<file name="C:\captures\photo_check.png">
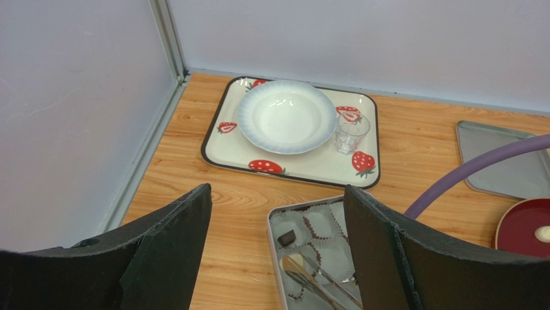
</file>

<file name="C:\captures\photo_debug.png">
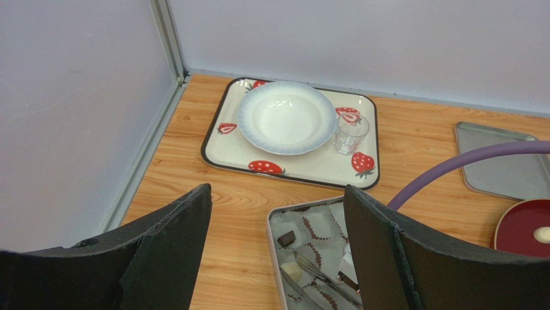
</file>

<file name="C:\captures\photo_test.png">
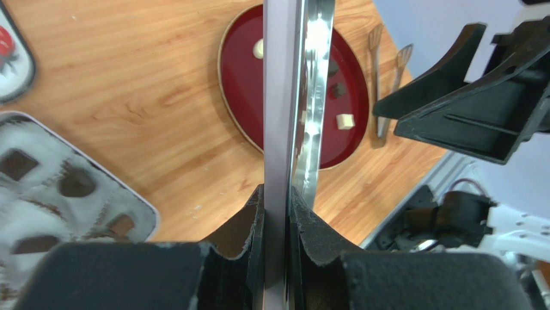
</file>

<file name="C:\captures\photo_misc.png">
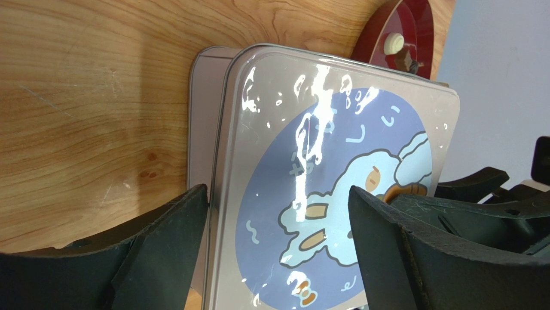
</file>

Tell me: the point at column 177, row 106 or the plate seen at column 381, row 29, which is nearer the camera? The point at column 177, row 106
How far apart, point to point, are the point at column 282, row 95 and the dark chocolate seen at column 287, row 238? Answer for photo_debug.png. 32.6 centimetres
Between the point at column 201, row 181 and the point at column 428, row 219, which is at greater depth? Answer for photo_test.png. The point at column 428, row 219
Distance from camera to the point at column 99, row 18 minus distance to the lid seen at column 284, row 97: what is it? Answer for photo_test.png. 26.6 centimetres
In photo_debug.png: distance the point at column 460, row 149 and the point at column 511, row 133 15.0 centimetres
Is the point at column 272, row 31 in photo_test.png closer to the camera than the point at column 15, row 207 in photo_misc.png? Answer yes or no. Yes
